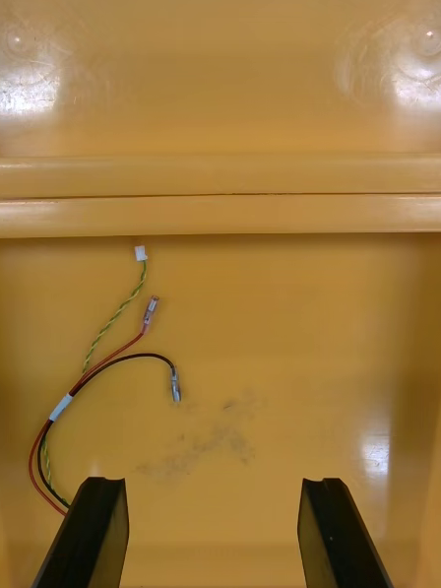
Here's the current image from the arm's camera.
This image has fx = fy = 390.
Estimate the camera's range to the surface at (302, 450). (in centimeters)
25.5
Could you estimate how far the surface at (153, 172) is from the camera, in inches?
5.9
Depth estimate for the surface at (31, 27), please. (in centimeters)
19.1
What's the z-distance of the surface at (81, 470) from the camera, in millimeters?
257
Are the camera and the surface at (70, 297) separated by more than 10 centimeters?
Yes
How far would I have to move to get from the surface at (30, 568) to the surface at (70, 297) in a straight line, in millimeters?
212
